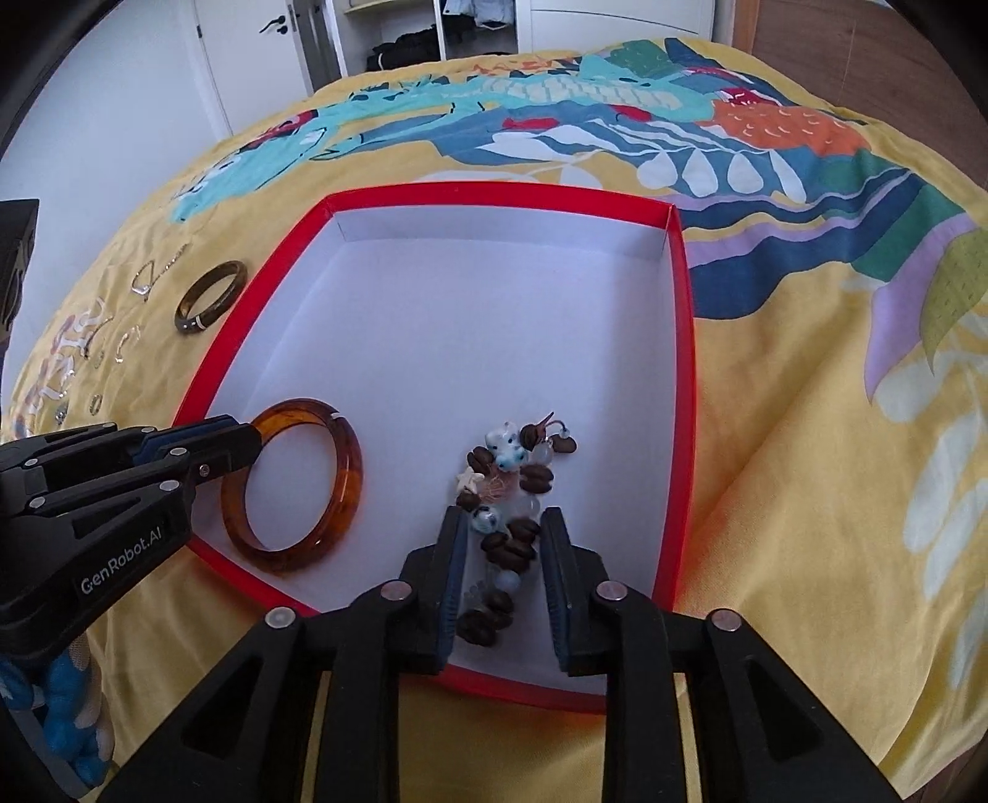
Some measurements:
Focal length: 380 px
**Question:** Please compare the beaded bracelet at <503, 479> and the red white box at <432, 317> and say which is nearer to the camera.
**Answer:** the beaded bracelet

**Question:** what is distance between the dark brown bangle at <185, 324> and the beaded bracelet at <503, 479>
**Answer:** approx. 0.265 metres

